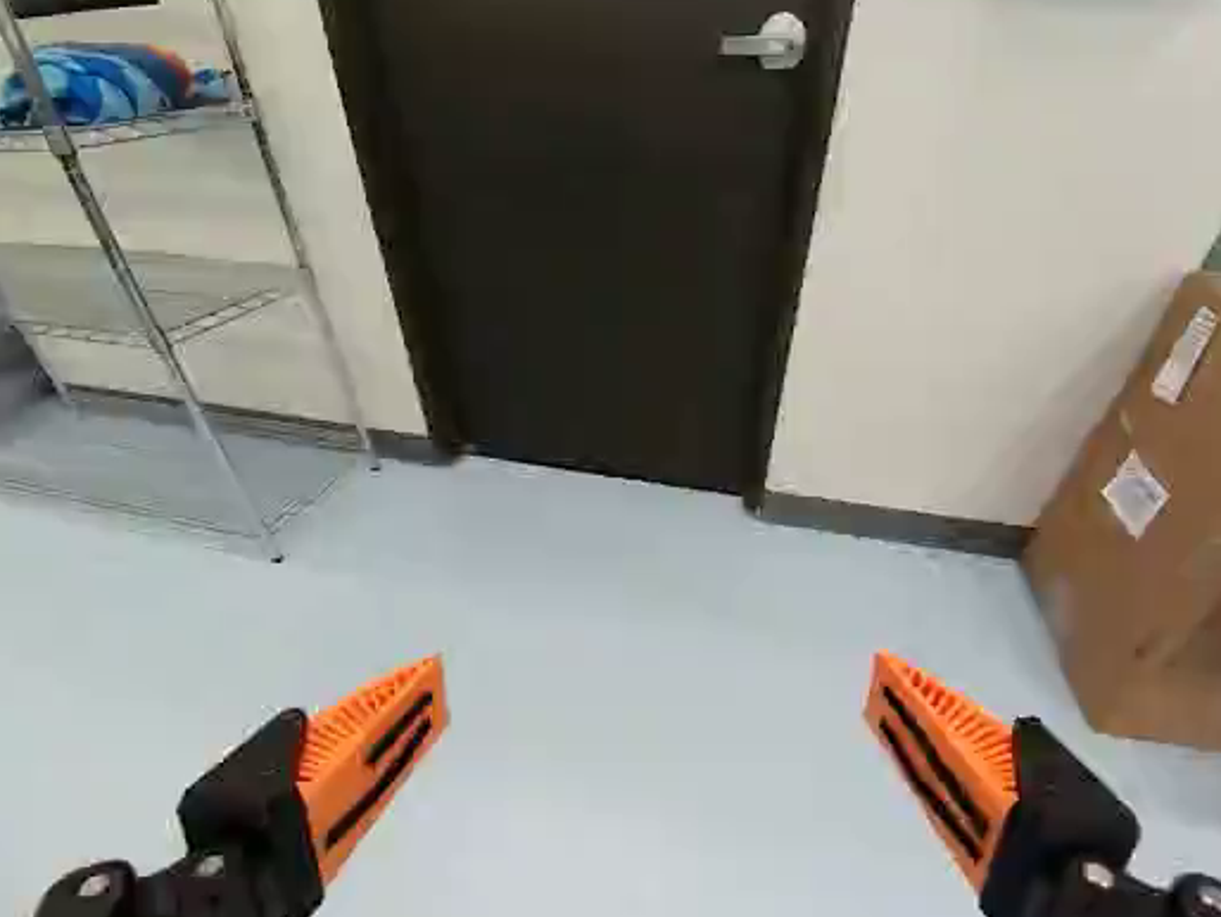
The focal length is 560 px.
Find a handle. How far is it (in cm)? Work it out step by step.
Position in the image: (766, 46)
Edges: (720, 41), (806, 41)
Size in the image = 806 − 720 = 86 px
Real size ≈ 14.3 cm
Depth = focal length × real size ÷ size in the image = 560 × 14.3 ÷ 86 = 93.1 cm
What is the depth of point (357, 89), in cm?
107.5
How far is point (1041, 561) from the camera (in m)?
1.256
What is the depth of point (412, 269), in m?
1.341
